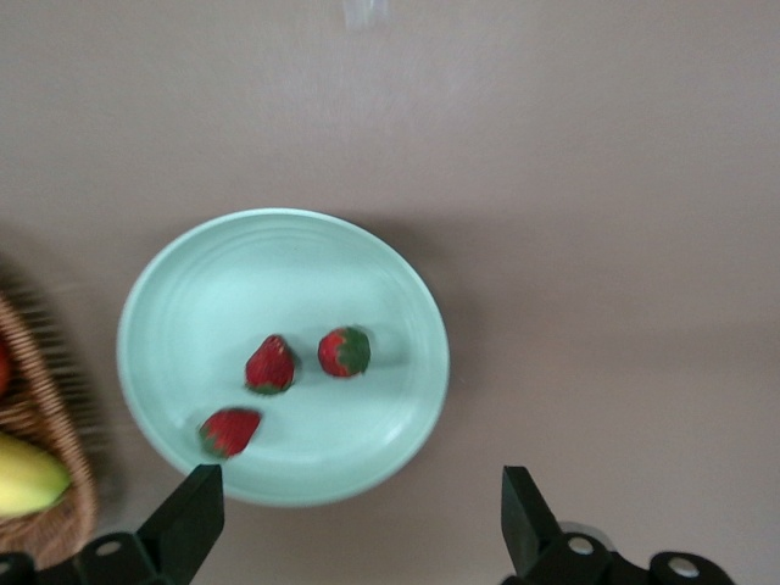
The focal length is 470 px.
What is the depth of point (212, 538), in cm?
14.3
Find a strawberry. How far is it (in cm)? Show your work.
Pixel: (345, 350)
Edges: (318, 352), (369, 352)
Apparent size = 369 − 318 = 51 px
Real size ≈ 3.1 cm
Distance from the camera = focal length × real size ÷ apparent size = 470 × 3.1 ÷ 51 = 28.6 cm
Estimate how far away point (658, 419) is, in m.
0.341
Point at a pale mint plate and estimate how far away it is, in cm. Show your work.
Pixel: (252, 274)
Edges: (117, 357), (447, 357)
Apparent size = 447 − 117 = 330 px
Real size ≈ 19.8 cm
Distance from the camera = focal length × real size ÷ apparent size = 470 × 19.8 ÷ 330 = 28.2 cm
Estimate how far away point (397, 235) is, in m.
0.292
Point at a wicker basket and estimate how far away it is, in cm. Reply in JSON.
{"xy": [33, 413], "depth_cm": 30.1}
